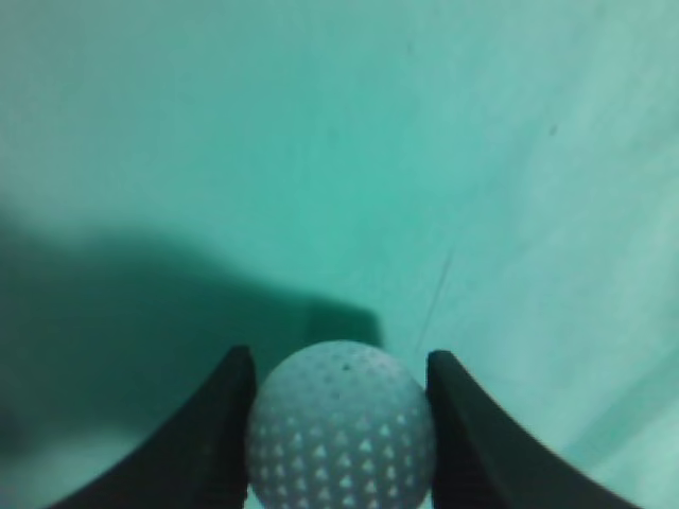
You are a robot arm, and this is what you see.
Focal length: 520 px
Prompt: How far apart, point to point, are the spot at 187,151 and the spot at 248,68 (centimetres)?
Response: 3

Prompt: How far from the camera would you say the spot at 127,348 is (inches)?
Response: 6

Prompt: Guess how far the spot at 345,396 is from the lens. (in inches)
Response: 4

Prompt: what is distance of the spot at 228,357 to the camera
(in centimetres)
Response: 11

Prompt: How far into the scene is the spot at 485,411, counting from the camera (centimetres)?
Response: 9

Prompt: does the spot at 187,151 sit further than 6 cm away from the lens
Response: Yes

